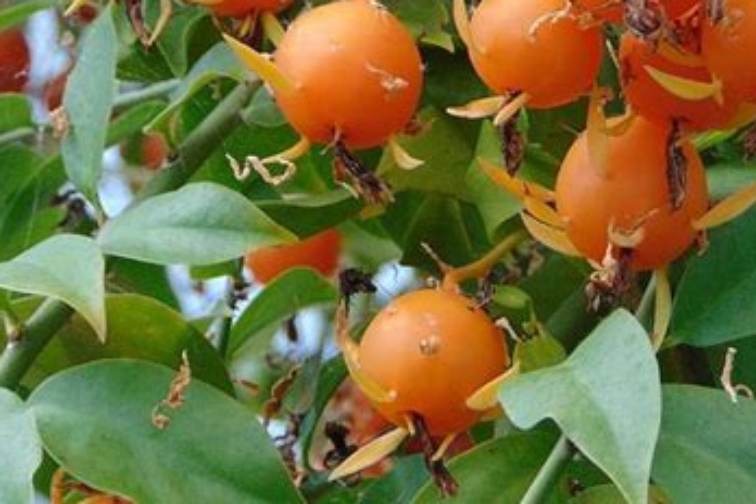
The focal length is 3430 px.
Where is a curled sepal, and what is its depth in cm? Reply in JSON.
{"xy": [733, 205], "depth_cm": 42.0}
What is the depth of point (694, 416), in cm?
42.1
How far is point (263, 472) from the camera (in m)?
0.44
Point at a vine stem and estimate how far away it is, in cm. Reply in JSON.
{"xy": [155, 185], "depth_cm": 48.6}
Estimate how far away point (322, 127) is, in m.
0.44
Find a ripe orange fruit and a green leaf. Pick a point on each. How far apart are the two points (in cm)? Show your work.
Ripe orange fruit: at (348, 72), depth ~ 43.2 cm
Green leaf: at (170, 448), depth ~ 44.0 cm
Gap in the image plane ~ 5.4 cm
Depth gap = 44.0 - 43.2 = 0.8 cm
Straight-line distance = sqrt(gap in the image plane**2 + depth gap**2) = sqrt(5.4**2 + 0.8**2) = 5.5 cm
